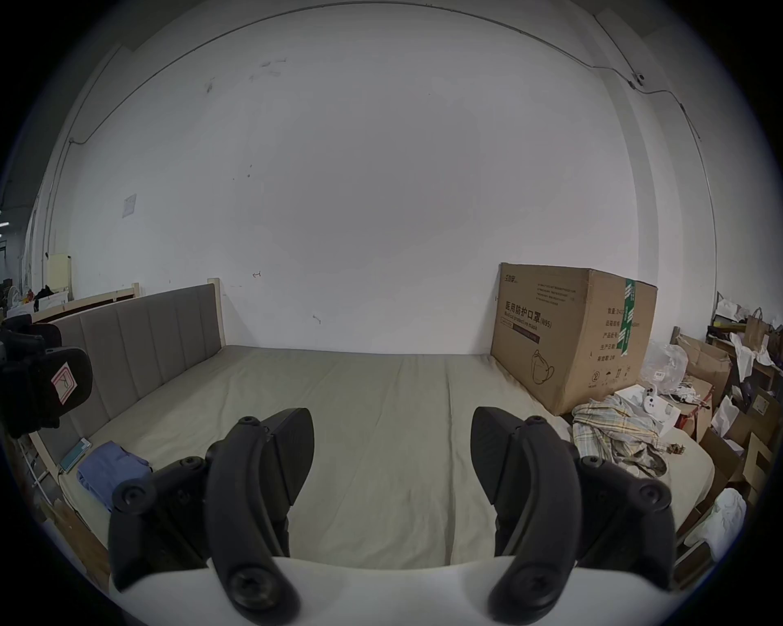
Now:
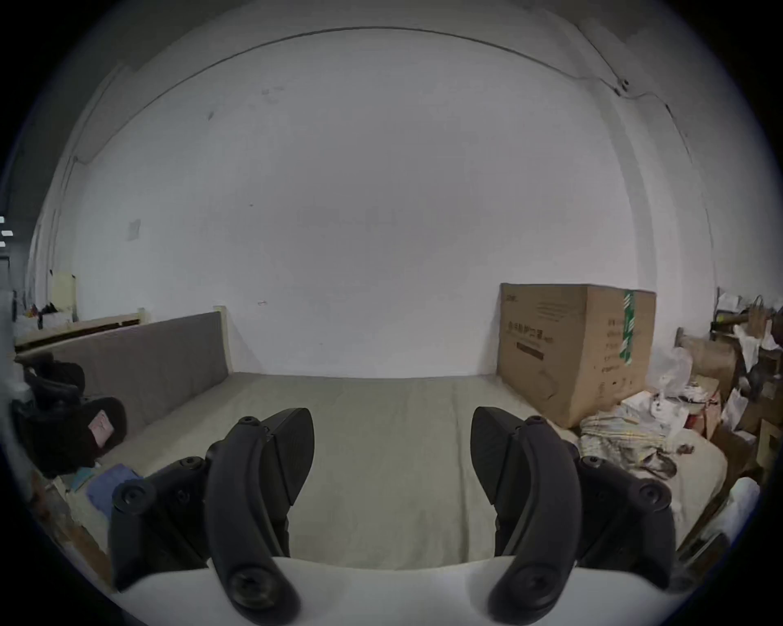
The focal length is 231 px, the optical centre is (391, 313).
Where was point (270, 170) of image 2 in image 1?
[268, 141]
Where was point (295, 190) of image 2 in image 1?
[293, 160]
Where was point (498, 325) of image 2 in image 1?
[495, 305]
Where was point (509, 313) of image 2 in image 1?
[507, 294]
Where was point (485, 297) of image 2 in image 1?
[483, 276]
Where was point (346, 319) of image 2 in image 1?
[341, 292]
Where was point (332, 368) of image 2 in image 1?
[326, 341]
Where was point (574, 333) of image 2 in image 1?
[573, 318]
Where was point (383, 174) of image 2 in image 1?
[384, 146]
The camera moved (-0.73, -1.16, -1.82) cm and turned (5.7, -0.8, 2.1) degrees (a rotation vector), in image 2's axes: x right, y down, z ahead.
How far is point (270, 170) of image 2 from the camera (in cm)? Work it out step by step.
Same point in image 1: (268, 141)
Lens distortion: too large to triangulate
Depth by eye ~ 101.7 cm
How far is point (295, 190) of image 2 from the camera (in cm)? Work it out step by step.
Same point in image 1: (293, 160)
Lens distortion: too large to triangulate
Depth by eye ~ 103.8 cm
